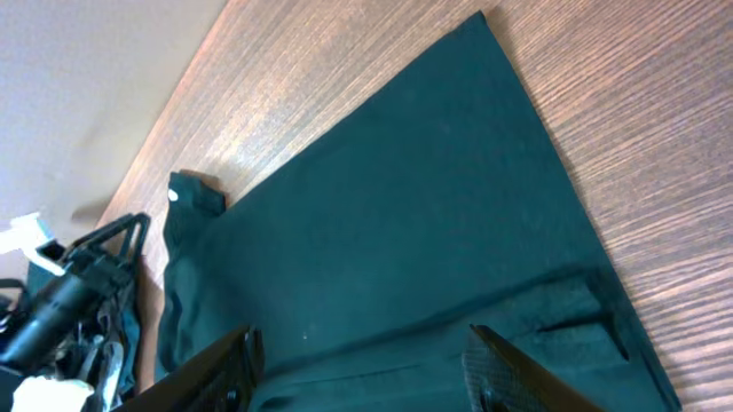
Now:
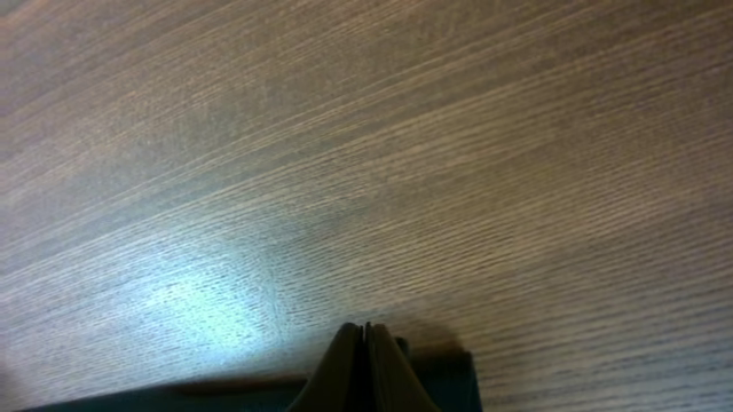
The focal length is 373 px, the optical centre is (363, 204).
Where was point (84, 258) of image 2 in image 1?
[284, 160]
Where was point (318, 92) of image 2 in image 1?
out of view
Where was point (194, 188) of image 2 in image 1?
[335, 89]
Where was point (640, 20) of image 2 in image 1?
out of view
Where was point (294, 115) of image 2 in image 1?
[384, 16]
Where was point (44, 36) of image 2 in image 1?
[226, 44]
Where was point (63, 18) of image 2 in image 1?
[234, 29]
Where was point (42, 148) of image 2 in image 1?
[243, 109]
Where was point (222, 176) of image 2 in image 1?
[350, 74]
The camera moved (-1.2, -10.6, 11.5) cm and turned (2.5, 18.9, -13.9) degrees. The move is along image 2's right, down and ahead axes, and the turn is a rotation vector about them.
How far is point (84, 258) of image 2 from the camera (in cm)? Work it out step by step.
Match in image 1: (284, 160)
Lens distortion: small
With the camera's turn undone = (284, 160) rotated by (-2.5, -18.9, 13.9) degrees = (156, 136)
Parallax in y = 136 - 258 = -122 px
Pixels from centre = 136 - 204 = -68 px
Depth = (focal length * move down - pixels from centre * move ahead) / parallax = (373 * (-10.6) - (-68) * 11.5) / (-122) = (-3953.8 - (-782)) / (-122) = -3171.8 / (-122) = 26.0 cm
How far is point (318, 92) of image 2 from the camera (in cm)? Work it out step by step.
Match in image 1: out of view, so can't triangulate
Depth ≈ 21.8 cm
